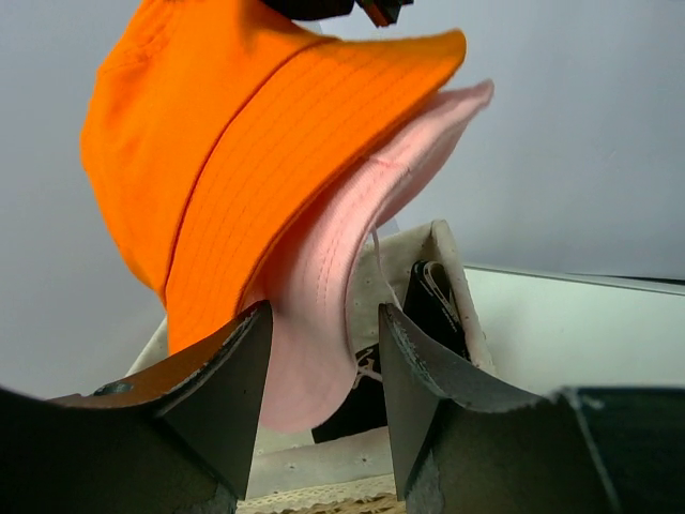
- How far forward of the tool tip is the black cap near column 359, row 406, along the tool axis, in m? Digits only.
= 0.05
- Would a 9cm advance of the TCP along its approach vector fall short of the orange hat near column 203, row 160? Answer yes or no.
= No
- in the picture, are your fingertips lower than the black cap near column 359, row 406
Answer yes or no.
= No
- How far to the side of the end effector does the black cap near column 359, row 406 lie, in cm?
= right by 2
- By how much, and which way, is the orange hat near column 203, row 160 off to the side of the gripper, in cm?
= left by 5
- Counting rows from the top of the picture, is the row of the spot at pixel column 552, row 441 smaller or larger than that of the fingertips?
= Larger
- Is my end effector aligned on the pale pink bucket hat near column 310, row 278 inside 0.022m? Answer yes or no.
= Yes
